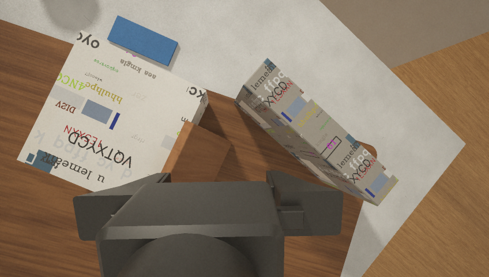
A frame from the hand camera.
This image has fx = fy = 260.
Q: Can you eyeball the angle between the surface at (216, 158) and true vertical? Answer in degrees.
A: 25
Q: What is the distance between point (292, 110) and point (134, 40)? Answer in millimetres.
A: 190
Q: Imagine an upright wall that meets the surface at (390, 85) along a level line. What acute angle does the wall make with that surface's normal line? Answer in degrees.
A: 0
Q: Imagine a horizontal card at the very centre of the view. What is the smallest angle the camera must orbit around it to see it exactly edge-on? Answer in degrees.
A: 84
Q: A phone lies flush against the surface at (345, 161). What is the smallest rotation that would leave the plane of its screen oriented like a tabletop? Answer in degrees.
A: 0
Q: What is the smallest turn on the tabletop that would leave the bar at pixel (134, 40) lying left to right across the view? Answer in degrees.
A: 23
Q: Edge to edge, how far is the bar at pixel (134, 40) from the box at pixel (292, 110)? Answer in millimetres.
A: 80
